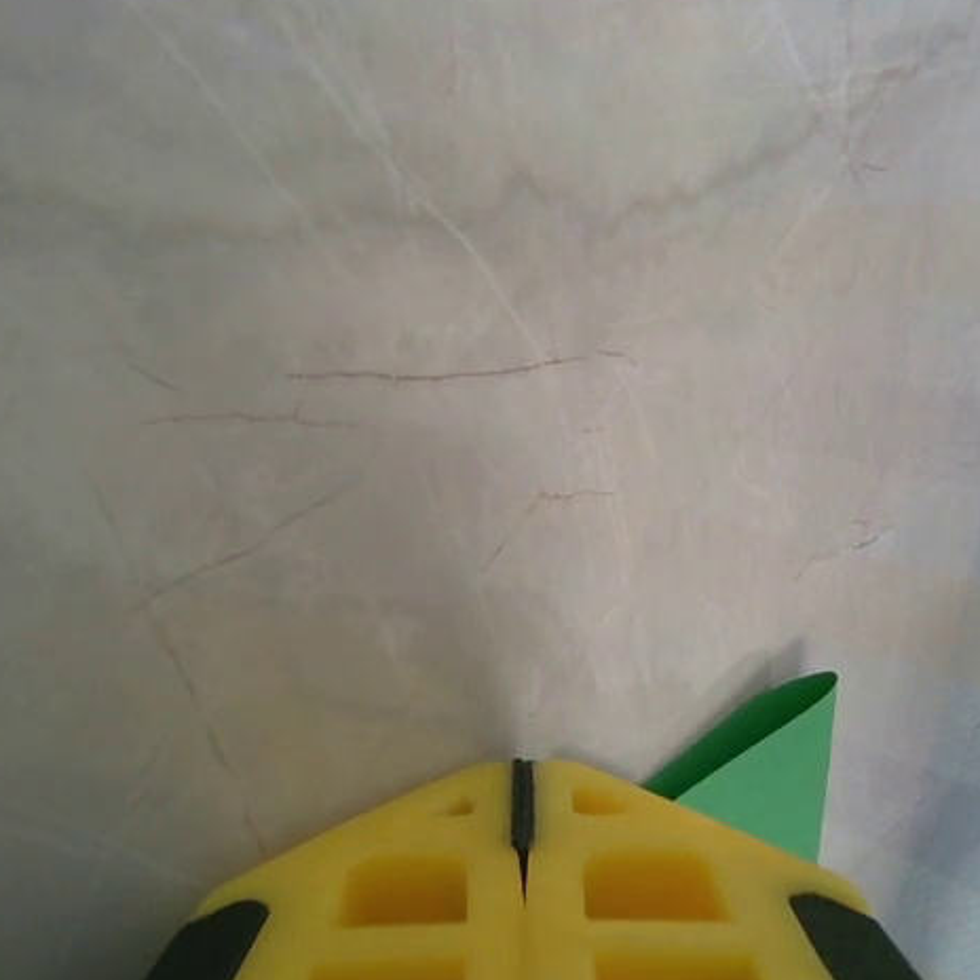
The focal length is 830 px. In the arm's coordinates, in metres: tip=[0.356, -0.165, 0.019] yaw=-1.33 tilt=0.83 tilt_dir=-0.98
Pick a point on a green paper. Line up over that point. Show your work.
Green paper: pixel (755, 776)
Where the gripper would land: (509, 801)
Error right in the image ≈ 0.047 m
Error up in the image ≈ -0.015 m (as if seen from straight overhead; perspective puts the point's pixel above the landing spot)
Image right, in the arm's axes = (cos(yaw), sin(yaw)) = (cos(-1.33), sin(-1.33)) = (0.238, -0.971)
Image up, in the arm's axes = (-sin(yaw), cos(yaw)) = (0.971, 0.238)
Move = error right · image right + error up · image up = 0.047 · (0.238, -0.971) + (-0.015) · (0.971, 0.238) = (-0.003, -0.049) m
Target = tip + move = (0.356, -0.165) + (-0.003, -0.049) = (0.353, -0.214) m
Length of the move = √((-0.003)² + (-0.049)²) = 0.049 m
Lined up before moving (within 0.02 m)? 0.049 ≥ 0.02, so no
